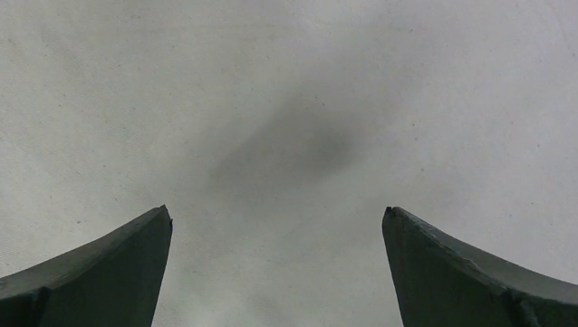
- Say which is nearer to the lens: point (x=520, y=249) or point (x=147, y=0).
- Point (x=147, y=0).
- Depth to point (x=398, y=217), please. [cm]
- About 13.2 centimetres.
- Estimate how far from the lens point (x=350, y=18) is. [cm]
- About 17.0 centimetres.
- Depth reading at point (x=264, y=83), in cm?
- About 16.8 centimetres.
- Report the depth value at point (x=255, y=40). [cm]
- About 16.4 centimetres.
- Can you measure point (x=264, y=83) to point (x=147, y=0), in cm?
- About 5.6 centimetres.
